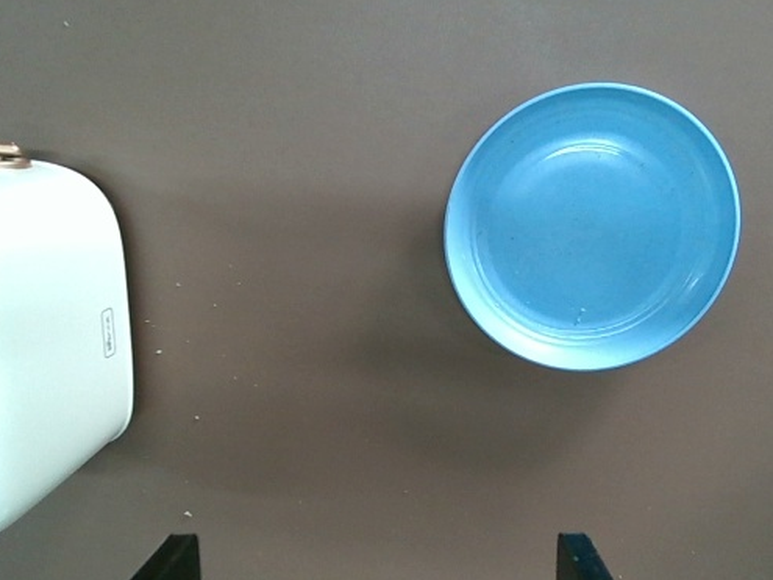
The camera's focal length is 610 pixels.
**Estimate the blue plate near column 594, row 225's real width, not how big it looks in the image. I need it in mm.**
198

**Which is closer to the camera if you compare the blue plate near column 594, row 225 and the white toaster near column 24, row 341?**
white toaster

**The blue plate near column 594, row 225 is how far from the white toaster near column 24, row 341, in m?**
0.38

